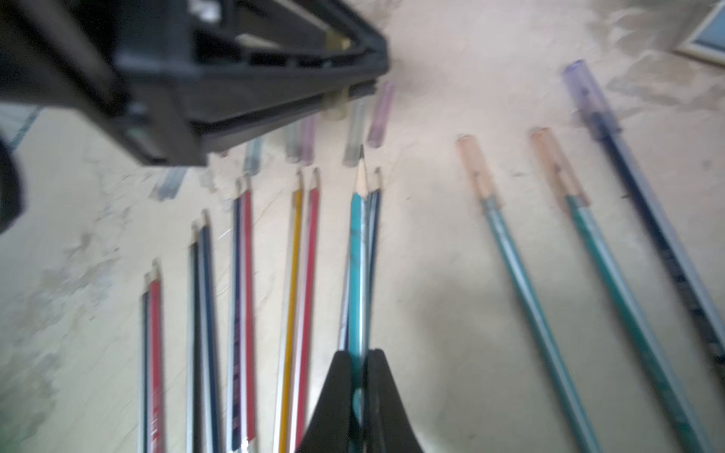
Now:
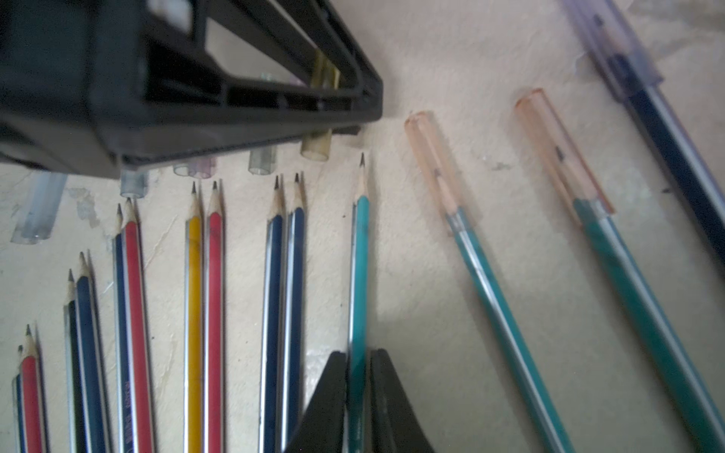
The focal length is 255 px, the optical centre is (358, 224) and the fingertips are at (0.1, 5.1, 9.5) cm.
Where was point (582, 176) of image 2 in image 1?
[570, 181]
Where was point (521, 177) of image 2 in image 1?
[532, 182]
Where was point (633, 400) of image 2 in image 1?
[604, 336]
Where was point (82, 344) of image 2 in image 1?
[203, 272]
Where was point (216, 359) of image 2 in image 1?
[308, 288]
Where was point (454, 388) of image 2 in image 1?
[480, 312]
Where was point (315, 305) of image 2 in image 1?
[384, 255]
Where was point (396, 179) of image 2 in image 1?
[447, 177]
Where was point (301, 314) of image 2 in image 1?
[373, 260]
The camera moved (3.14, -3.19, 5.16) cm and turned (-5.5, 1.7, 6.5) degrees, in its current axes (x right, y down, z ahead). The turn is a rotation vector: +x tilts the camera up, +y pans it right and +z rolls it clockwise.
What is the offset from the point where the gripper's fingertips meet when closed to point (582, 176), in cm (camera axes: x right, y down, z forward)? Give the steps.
Same point in image 1: (570, 181)
Lens distortion: small
Corrected for the turn = (570, 181) rotated by (5.5, -1.7, -6.5) degrees = (555, 133)
Disparity in y = 133 − 176 = -43 px
Pixels from centre = 133 − 224 = -91 px
Depth = (focal length × move down − pixels from centre × move ahead) / disparity = (255 × (-3.19) − (-91) × 5.16) / (-43) = (-813.45 − (-469.56)) / (-43) = -343.89 / (-43) = 8.0 cm
Right of the camera = (x − centre x) × depth / focal length = (582 − 358) × 8.0 / 255 = 7.0 cm
Down from the camera = (y − centre y) × depth / focal length = (176 − 224) × 8.0 / 255 = -1.5 cm
From the fingertips = (right, down, depth) − fingertips = (7.0, -1.5, 8.0) − (0.1, 5.1, 9.5) = (6.9, -6.6, -1.5) cm
Between the fingers? no
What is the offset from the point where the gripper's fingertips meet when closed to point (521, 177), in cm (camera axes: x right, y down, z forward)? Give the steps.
Same point in image 1: (532, 182)
Lens distortion: small
Corrected for the turn = (532, 182) rotated by (5.5, -1.7, -6.5) degrees = (518, 138)
Disparity in y = 138 − 177 = -39 px
Pixels from centre = 138 − 224 = -86 px
Depth = (focal length × move down − pixels from centre × move ahead) / disparity = (255 × (-3.19) − (-86) × 5.16) / (-39) = (-813.45 − (-443.76)) / (-39) = -369.69 / (-39) = 9.5 cm
Right of the camera = (x − centre x) × depth / focal length = (521 − 358) × 9.5 / 255 = 6.1 cm
Down from the camera = (y − centre y) × depth / focal length = (177 − 224) × 9.5 / 255 = -1.8 cm
From the fingertips = (right, down, depth) − fingertips = (6.1, -1.8, 9.5) − (0.1, 5.1, 9.5) = (6.0, -6.9, 0.0) cm
Between the fingers? no
